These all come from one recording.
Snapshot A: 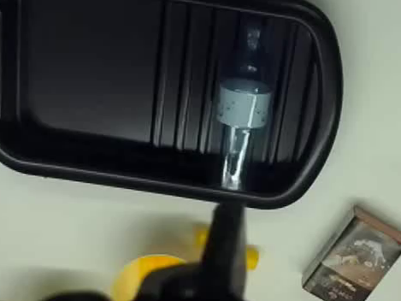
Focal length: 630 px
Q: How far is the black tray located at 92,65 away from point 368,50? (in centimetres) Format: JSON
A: {"answer_cm": 19.7}
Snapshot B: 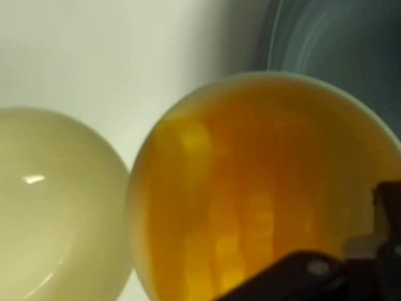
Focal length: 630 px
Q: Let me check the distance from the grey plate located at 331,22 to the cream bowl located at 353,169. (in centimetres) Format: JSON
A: {"answer_cm": 20.2}
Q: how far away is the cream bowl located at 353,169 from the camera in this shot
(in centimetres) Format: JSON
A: {"answer_cm": 16.6}
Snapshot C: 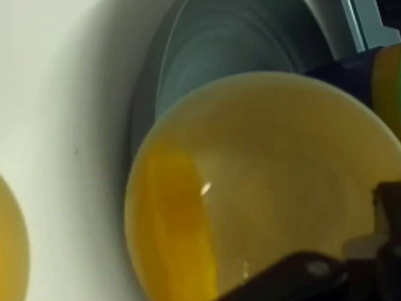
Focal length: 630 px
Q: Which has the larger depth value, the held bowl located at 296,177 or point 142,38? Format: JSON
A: {"answer": "point 142,38"}
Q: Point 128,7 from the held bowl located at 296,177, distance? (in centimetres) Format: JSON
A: {"answer_cm": 18.8}
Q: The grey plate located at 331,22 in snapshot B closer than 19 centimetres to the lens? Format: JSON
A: {"answer": false}
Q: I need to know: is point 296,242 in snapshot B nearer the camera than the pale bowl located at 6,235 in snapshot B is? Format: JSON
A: {"answer": true}
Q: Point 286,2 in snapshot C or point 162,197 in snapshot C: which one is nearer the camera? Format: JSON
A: {"answer": "point 162,197 in snapshot C"}
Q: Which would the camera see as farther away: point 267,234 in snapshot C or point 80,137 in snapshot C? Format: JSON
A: {"answer": "point 80,137 in snapshot C"}
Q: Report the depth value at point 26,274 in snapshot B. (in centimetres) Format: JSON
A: {"answer_cm": 23.7}
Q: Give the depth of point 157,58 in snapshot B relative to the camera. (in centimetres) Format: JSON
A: {"answer_cm": 28.8}
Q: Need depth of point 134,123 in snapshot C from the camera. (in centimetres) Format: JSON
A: {"answer_cm": 30.4}
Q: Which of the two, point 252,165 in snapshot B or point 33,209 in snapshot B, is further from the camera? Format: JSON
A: {"answer": "point 33,209 in snapshot B"}
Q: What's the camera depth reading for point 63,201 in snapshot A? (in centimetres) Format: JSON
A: {"answer_cm": 50.9}
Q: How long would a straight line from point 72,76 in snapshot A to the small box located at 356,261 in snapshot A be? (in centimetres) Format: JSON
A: {"answer_cm": 25.0}
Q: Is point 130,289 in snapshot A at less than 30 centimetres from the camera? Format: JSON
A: {"answer": false}
